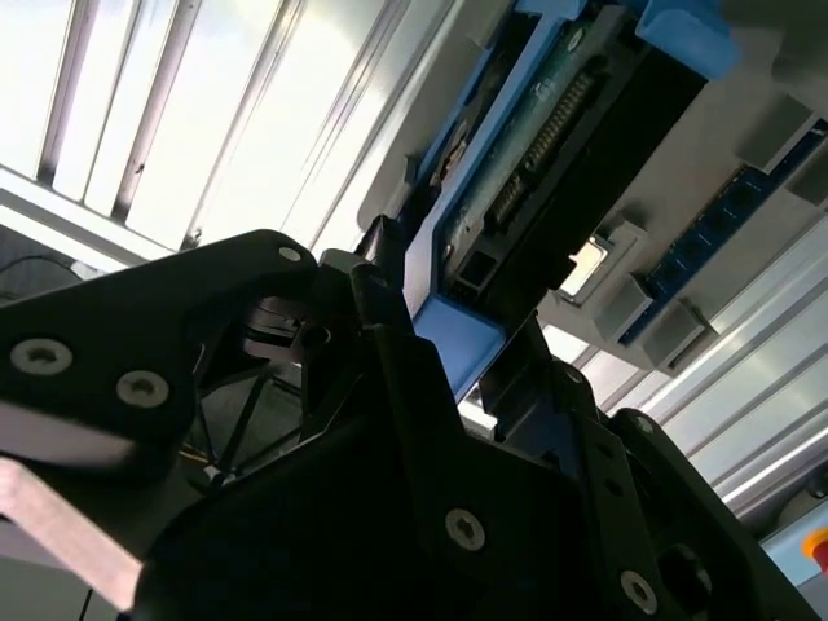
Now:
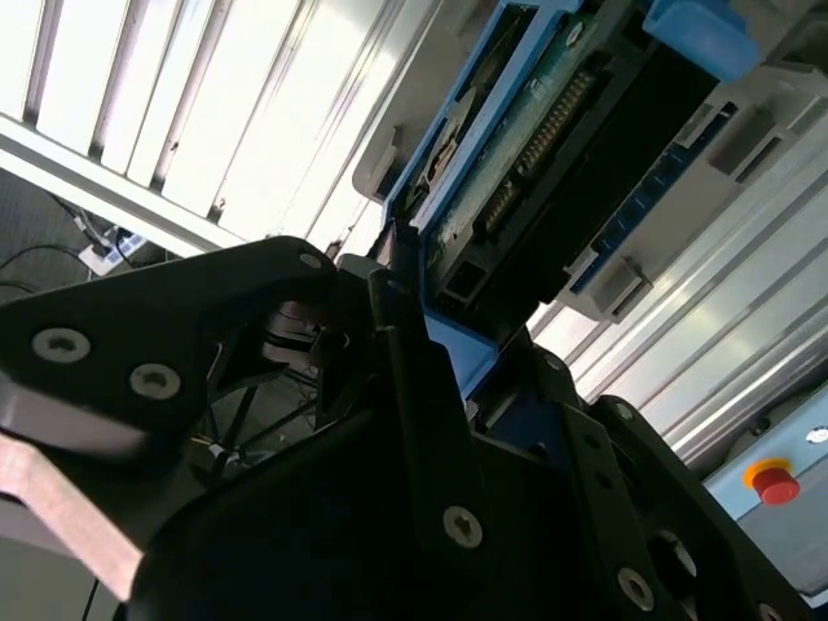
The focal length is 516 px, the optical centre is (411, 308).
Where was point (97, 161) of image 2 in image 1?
[48, 186]
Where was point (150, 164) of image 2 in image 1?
[111, 190]
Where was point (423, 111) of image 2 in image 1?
[437, 128]
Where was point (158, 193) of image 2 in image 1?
[122, 224]
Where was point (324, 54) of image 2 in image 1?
[316, 59]
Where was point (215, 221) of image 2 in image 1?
hidden
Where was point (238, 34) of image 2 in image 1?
[212, 34]
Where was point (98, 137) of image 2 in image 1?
[49, 158]
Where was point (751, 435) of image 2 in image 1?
[810, 497]
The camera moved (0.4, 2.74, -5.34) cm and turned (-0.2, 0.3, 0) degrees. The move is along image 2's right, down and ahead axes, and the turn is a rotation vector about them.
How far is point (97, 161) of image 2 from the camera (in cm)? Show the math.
In image 1: (48, 186)
Lens distortion: small
With the camera's turn undone = (48, 186) rotated by (0.2, -0.3, 0) degrees = (44, 184)
Parallax in x = 44 - 97 = -53 px
Pixels from centre = 44 - 411 = -367 px
Depth = (focal length × move right - pixels from centre × move ahead) / parallax = (516 × 0.4 - (-367) × (-5.34)) / (-53) = (206.4 - 1959.78) / (-53) = -1753.38 / (-53) = 33.1 cm
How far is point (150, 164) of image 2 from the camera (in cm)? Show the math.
In image 1: (111, 190)
Lens distortion: small
With the camera's turn undone = (111, 190) rotated by (0.2, -0.3, 0) degrees = (107, 188)
Parallax in x = 107 - 150 = -43 px
Pixels from centre = 107 - 411 = -304 px
Depth = (focal length × move right - pixels from centre × move ahead) / parallax = (516 × 0.4 - (-304) × (-5.34)) / (-43) = (206.4 - 1623.36) / (-43) = -1416.96 / (-43) = 33.0 cm
